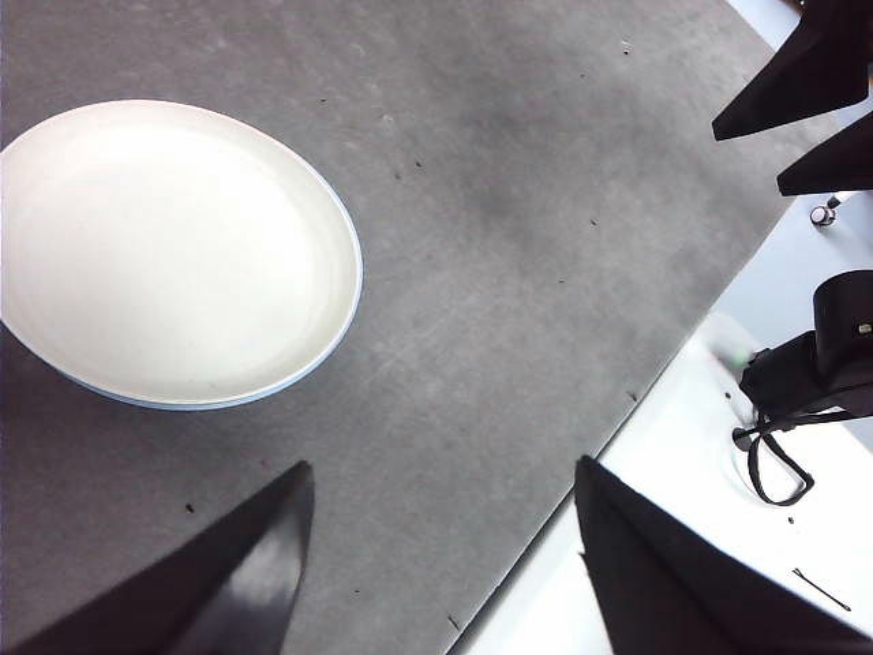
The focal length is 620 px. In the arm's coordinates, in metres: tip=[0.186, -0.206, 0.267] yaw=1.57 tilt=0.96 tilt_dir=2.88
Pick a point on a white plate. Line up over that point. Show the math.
White plate: at (183, 272)
Spot straight below the gripper: (285, 622)
Error right in the image ≈ -0.085 m
Error up in the image ≈ 0.171 m
Image right, in the arm's axes = (cos(yaw), sin(yaw)) = (cos(1.57), sin(1.57)) = (0.001, 1.000)
Image up, in the arm's axes = (-sin(yaw), cos(yaw)) = (-1.000, 0.001)
Move = error right × image right + error up × image up = -0.085 × (0.001, 1.000) + 0.171 × (-1.000, 0.001) = (-0.171, -0.085) m
Goal = tip + move = (0.186, -0.206) + (-0.171, -0.085) = (0.015, -0.291) m
Length of the move = √((-0.171)² + (-0.085)²) = 0.191 m
Lined up before the move (within 0.02 m)? 0.191 ≥ 0.02, so no
